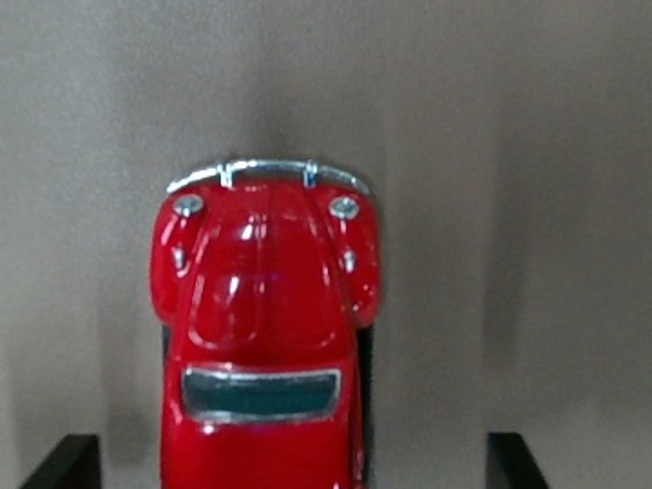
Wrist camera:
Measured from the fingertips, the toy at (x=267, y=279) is 5.8 cm away.
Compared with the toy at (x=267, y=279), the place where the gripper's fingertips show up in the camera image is lower.
